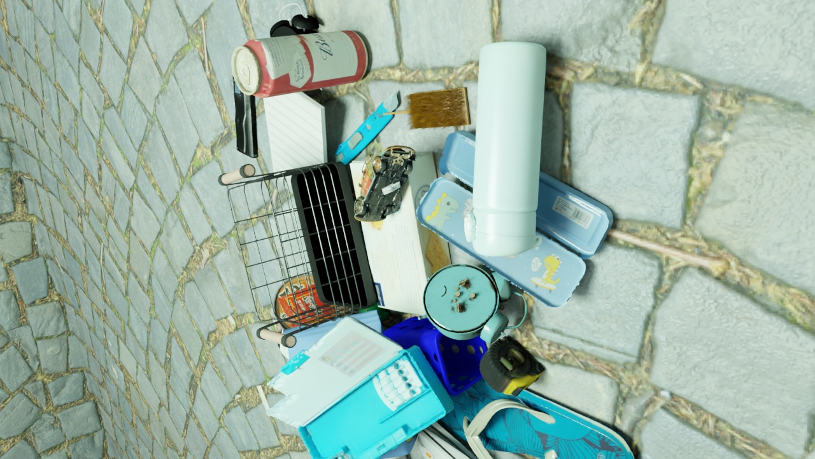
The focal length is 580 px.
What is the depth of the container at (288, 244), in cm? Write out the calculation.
Opposite edges: (246, 165), (289, 348)
Real size: about 26.4 cm
Apparent size = sqrt((289 - 246)^2 + (348 - 165)^2) = 188 px
Depth = focal length * real size / apparent size = 580 * 26.4 / 188 = 81.4 cm
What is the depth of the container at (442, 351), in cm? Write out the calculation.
Opposite edges: (411, 317), (480, 380)
Real size: about 12.4 cm
Apparent size = sqrt((480 - 411)^2 + (380 - 317)^2) = 93 px
Depth = focal length * real size / apparent size = 580 * 12.4 / 93 = 77.3 cm
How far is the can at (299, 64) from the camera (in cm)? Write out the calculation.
Opposite edges: (231, 72), (368, 55)
Real size: about 16.9 cm
Apparent size = sqrt((368 - 231)^2 + (72 - 55)^2) = 138 px
Depth = focal length * real size / apparent size = 580 * 16.9 / 138 = 71.0 cm
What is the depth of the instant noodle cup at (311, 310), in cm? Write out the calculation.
Opposite edges: (283, 332), (351, 310)
Real size: about 11.9 cm
Apparent size = sqrt((351 - 283)^2 + (332 - 310)^2) = 71 px
Depth = focal length * real size / apparent size = 580 * 11.9 / 71 = 97.2 cm
